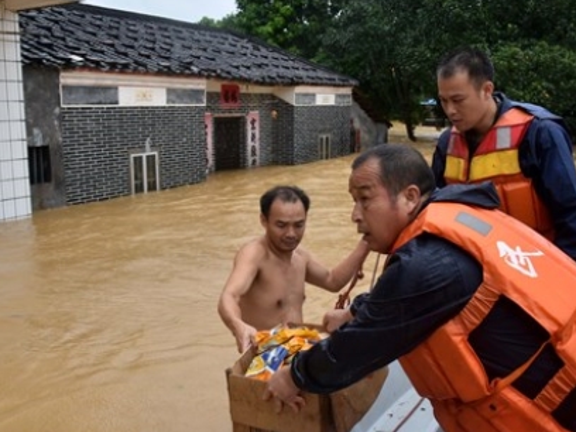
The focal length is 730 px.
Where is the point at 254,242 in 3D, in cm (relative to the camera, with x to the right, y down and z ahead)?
(-17, 13, 366)

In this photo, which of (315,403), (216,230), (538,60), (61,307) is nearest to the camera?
(315,403)

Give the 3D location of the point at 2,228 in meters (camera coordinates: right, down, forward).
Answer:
(-3.93, 0.17, 10.00)

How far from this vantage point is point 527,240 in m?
1.90

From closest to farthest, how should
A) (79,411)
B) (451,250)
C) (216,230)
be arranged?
(451,250) → (79,411) → (216,230)

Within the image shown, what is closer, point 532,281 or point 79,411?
point 532,281

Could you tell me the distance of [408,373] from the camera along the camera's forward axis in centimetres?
201

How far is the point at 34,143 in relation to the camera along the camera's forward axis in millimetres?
11199

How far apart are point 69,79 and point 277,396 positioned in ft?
34.0

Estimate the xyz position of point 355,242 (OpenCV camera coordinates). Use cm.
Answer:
(91, 35, 981)

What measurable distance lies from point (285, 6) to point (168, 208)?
19.7 m

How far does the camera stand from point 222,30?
21.2 m

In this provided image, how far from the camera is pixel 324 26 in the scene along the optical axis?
93.1 feet

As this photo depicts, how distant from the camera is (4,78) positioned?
10.1m

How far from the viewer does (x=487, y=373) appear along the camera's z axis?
1834mm

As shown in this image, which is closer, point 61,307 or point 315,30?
point 61,307

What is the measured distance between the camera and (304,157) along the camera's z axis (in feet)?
64.4

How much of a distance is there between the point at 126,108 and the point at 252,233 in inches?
164

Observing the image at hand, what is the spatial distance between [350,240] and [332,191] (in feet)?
15.2

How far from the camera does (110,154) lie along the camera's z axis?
12.7 m

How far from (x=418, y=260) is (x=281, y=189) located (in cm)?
184

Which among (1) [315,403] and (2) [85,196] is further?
(2) [85,196]

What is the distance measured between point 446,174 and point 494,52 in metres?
20.2
